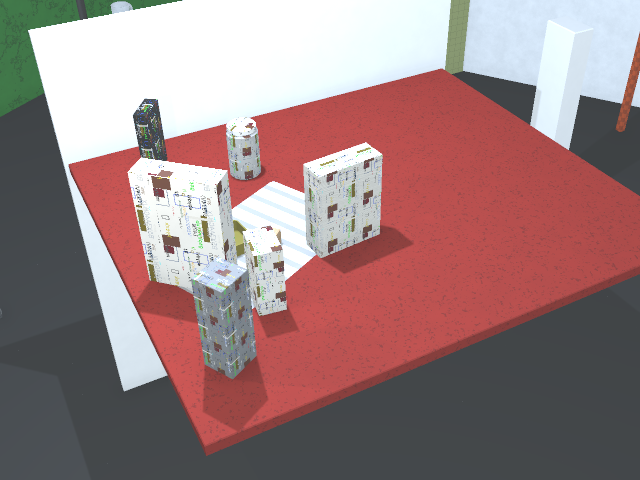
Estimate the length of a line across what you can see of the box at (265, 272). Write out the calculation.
Real size ≈ 17.9 cm
Endpoints: (260, 228), (271, 312)
Apparent size = sqrt((271 - 260)^2 + (312 - 228)^2) = 85 px
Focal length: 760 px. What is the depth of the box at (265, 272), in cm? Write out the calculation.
Depth = focal length * real size / apparent size = 760 * 17.9 / 85 = 160.0 cm
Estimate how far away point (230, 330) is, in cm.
138.1
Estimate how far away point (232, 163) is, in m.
1.981
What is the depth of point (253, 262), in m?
1.507
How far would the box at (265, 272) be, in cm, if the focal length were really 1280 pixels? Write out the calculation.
Depth = focal length * real size / apparent size = 1280 * 17.9 / 85 = 269.6 cm
